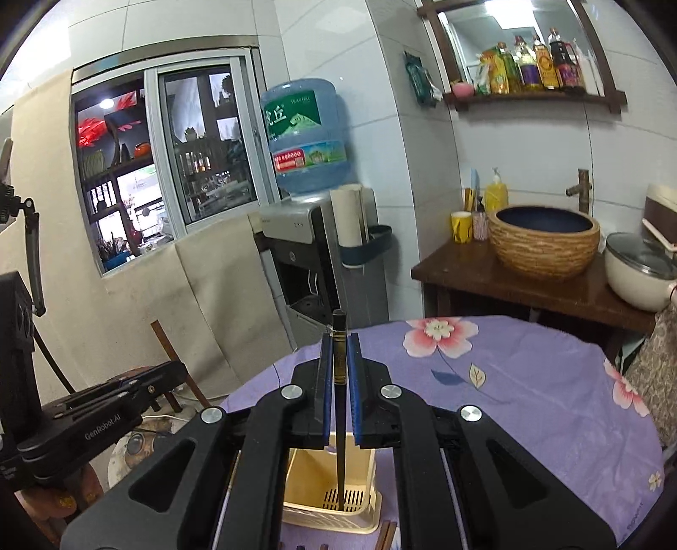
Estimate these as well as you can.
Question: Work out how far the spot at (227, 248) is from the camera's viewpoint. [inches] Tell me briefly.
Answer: Relative to the camera, the spot at (227, 248) sits at a depth of 35.5 in.

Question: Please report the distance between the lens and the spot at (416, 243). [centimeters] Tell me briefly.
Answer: In this image, the depth of the spot at (416, 243) is roughly 83.2 cm.

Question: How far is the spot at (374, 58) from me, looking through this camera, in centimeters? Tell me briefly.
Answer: The spot at (374, 58) appears at a camera distance of 60.9 cm.

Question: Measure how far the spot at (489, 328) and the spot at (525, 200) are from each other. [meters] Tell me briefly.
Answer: distance from the spot at (489, 328) to the spot at (525, 200) is roughly 0.672 m

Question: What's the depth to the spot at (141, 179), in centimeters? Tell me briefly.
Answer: From where the picture was taken, the spot at (141, 179) is about 76.0 cm away.

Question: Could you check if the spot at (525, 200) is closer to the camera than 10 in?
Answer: nope

